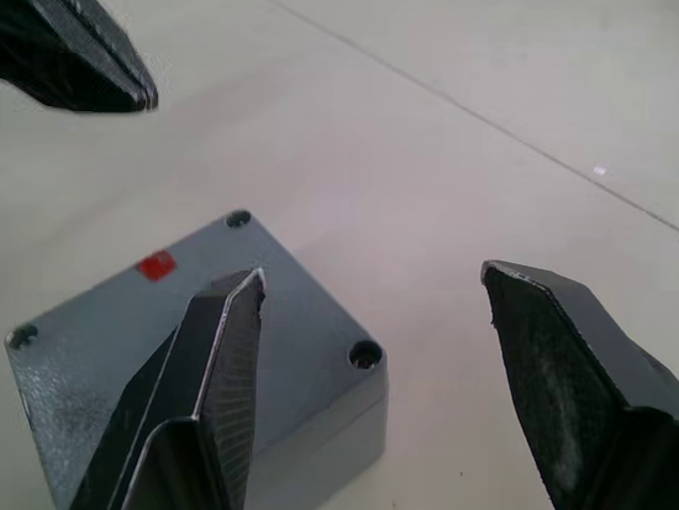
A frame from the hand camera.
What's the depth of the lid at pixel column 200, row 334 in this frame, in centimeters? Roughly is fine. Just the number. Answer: 7
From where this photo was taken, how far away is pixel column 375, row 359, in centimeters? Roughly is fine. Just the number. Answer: 12
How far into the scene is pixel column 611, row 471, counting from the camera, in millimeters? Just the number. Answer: 62
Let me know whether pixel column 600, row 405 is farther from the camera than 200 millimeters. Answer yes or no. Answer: no
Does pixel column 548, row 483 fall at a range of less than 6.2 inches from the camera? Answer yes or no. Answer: yes
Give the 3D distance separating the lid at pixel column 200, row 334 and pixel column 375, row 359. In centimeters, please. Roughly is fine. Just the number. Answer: 6
